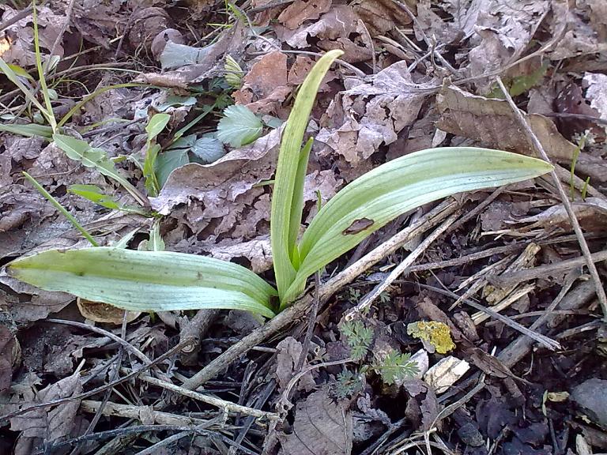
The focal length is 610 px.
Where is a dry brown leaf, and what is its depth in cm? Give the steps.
Position in the image: (496, 124)
Edge pixels: (436, 102), (574, 151)
Size in the image = sqrt((574 - 436)^2 + (151 - 102)^2) = 146 px
Actual size ≈ 7.1 cm
Distance from the camera = focal length * actual size / size in the image = 610 * 7.1 / 146 = 29.7 cm
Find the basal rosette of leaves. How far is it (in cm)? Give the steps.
Position in the image: (288, 204)
Edge pixels: (15, 276), (548, 165)
Size in the image = sqrt((548 - 15)^2 + (276 - 165)^2) = 544 px
Actual size ≈ 21.3 cm
Distance from the camera = focal length * actual size / size in the image = 610 * 21.3 / 544 = 23.9 cm
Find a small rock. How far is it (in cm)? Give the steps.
Position in the image: (592, 400)
Edge pixels: (585, 381), (603, 427)
Size in the image = sqrt((603 - 585)^2 + (427 - 381)^2) = 49 px
Actual size ≈ 2.0 cm
Distance from the camera = focal length * actual size / size in the image = 610 * 2.0 / 49 = 24.9 cm
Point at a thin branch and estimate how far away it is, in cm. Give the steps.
Position in the image: (562, 197)
Edge pixels: (498, 76), (605, 320)
Size in the image = sqrt((605 - 498)^2 + (320 - 76)^2) = 266 px
Actual size ≈ 11.6 cm
Distance from the camera = focal length * actual size / size in the image = 610 * 11.6 / 266 = 26.6 cm
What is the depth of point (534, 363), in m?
0.27
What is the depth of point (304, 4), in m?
0.39
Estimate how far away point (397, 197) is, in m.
0.23
